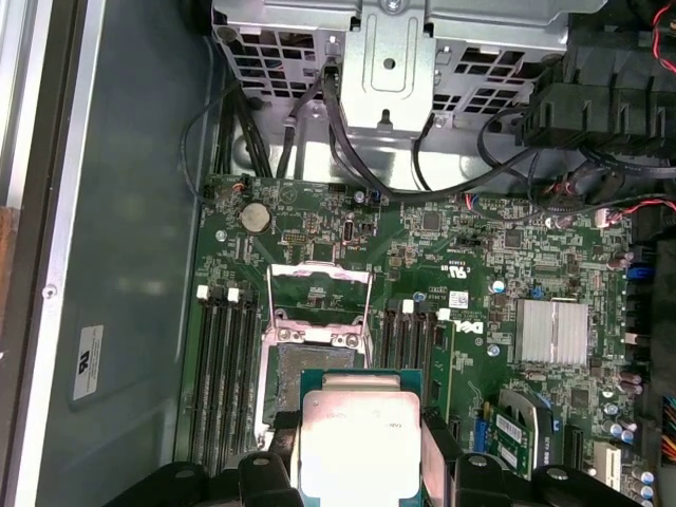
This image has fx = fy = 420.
Suppose the camera sits at the origin with axes x right, y down, z forward. Where, in cm, is the silver heatsink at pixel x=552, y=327?
[14.5, 4.7, 27.8]
Provide the 3D position vector of the chip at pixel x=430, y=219 in the camera's frame, axes x right, y down, z forward, in cm.
[6.6, -2.7, 29.5]
